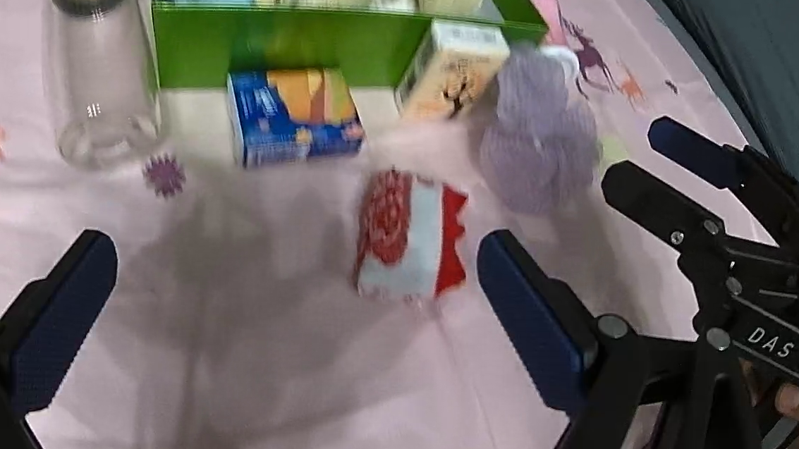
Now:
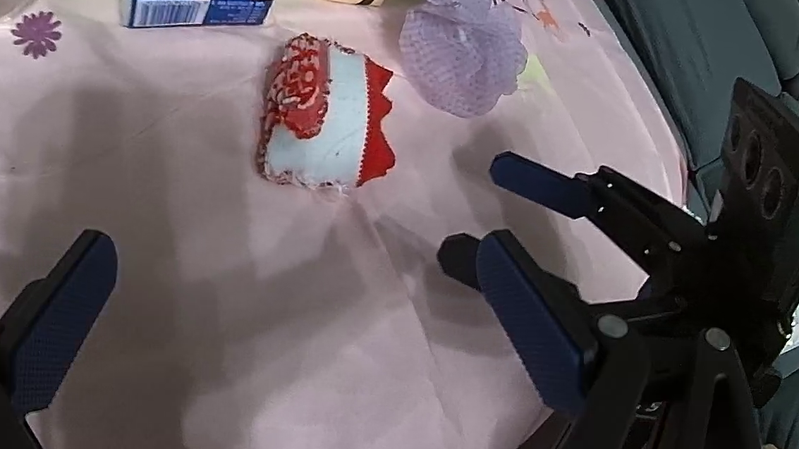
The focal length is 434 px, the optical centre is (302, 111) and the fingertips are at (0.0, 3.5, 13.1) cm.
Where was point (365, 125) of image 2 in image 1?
[440, 248]
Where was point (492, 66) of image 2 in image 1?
[566, 168]
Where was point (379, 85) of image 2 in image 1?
[453, 212]
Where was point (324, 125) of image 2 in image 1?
[405, 254]
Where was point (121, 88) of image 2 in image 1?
[240, 224]
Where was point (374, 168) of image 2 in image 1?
[448, 281]
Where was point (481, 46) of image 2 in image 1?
[554, 151]
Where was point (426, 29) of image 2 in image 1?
[502, 144]
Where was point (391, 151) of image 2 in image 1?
[462, 268]
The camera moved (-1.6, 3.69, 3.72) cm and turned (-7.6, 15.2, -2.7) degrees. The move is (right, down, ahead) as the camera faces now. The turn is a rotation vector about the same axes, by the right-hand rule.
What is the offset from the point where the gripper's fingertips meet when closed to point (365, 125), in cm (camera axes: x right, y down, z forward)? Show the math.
Same point in image 1: (440, 248)
Lens distortion: too large to triangulate
Depth ≈ 17.0 cm
Right of the camera = (x − centre x) × depth / focal length = (365 − 302) × 17.0 / 434 = 2.5 cm
Down from the camera = (y − centre y) × depth / focal length = (125 − 111) × 17.0 / 434 = 0.5 cm
Offset = (right, down, depth) − fingertips = (2.5, 0.5, 17.0) − (0.0, 3.5, 13.1) = (2.5, -3.0, 3.9) cm
Would closing now pinch that exact spot? no
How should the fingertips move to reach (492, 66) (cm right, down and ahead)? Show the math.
Same point in image 1: (566, 168)
Lens distortion: too large to triangulate
Depth ≈ 24.2 cm
Right of the camera ≈ 11.4 cm
Down from the camera ≈ -2.7 cm
Offset = (right, down, depth) − fingertips = (11.4, -2.7, 24.2) − (0.0, 3.5, 13.1) = (11.4, -6.2, 11.1) cm
Would closing now pinch that exact spot? no
